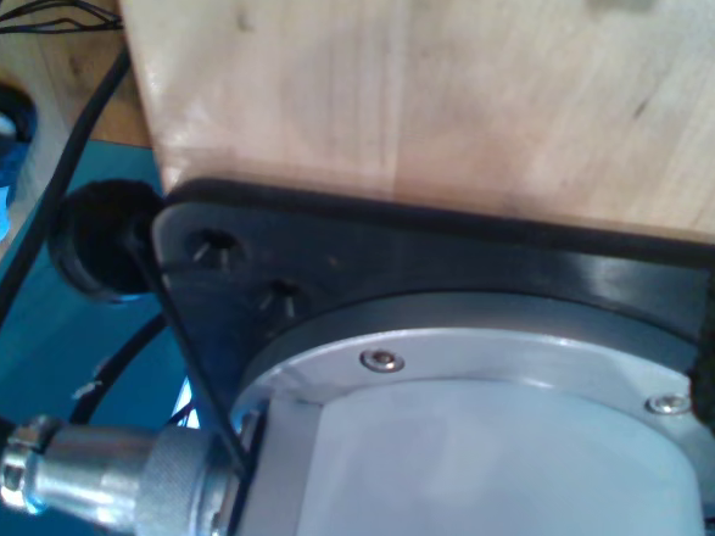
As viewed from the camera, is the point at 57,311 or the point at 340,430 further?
the point at 57,311

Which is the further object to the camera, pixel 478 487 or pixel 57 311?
pixel 57 311

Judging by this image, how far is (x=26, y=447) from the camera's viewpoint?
151 mm

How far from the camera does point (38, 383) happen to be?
2.803 ft

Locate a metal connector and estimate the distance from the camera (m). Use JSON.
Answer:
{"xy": [104, 475], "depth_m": 0.149}

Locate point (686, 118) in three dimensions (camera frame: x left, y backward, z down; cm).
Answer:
(-4.6, -10.5, -2.1)

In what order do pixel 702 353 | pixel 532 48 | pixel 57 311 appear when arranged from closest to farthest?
1. pixel 532 48
2. pixel 702 353
3. pixel 57 311

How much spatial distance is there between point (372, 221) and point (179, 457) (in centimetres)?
6.7

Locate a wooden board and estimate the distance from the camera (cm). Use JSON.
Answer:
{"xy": [445, 85], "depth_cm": 10.6}

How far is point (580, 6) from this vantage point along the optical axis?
95 mm

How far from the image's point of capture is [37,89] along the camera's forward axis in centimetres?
104.1

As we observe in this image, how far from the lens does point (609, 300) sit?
0.424ft

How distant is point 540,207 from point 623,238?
0.047 ft

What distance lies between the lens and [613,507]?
12.6 centimetres

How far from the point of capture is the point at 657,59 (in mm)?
98

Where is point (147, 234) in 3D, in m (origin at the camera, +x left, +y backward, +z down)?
(0.040, -0.141, -0.006)

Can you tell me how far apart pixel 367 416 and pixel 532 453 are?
0.031m

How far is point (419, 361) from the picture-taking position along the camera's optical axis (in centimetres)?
14.0

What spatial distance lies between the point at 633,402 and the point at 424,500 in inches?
1.81

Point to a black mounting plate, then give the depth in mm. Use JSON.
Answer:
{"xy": [323, 280], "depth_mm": 137}
